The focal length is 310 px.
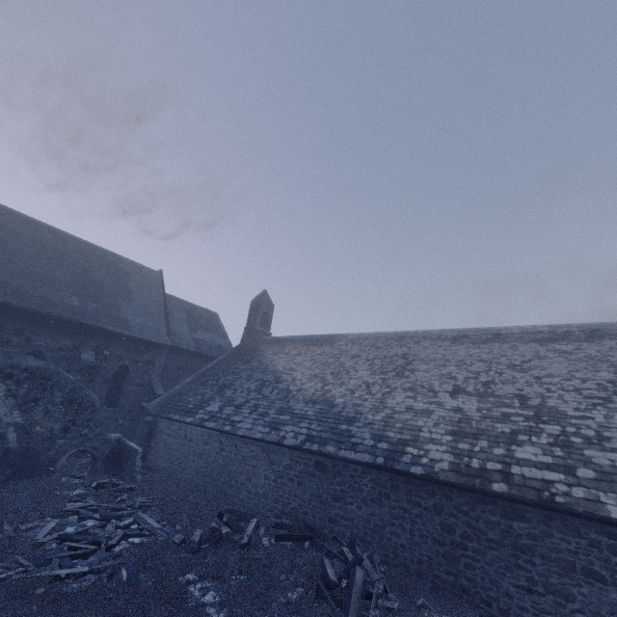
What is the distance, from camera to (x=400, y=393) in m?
12.3

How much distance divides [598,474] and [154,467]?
17.3 metres

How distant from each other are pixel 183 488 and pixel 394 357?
11193 mm

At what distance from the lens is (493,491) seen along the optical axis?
301 inches

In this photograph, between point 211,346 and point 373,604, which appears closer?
point 373,604

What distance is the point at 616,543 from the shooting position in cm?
637

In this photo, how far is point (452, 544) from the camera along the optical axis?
794cm

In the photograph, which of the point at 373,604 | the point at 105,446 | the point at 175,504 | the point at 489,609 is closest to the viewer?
the point at 373,604

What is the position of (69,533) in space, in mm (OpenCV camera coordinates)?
(-6393, 6031, 8266)

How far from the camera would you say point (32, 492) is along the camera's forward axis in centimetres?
1048

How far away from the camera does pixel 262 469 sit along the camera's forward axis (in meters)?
12.2

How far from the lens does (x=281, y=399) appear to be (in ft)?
48.5

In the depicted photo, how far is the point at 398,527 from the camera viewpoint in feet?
28.8

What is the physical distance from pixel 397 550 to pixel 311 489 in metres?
3.20

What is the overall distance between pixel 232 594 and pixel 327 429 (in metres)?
5.87

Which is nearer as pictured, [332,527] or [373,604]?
[373,604]

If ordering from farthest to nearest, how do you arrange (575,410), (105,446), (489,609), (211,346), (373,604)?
1. (211,346)
2. (105,446)
3. (575,410)
4. (489,609)
5. (373,604)

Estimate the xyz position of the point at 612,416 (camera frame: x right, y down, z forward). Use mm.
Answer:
(8488, 3027, 8609)

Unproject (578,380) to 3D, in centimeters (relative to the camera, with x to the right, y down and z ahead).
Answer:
(903, 240, 1030)

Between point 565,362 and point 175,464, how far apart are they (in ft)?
57.6

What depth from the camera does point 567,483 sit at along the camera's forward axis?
729 centimetres

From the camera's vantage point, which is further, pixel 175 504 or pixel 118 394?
pixel 118 394

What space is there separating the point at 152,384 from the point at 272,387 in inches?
345
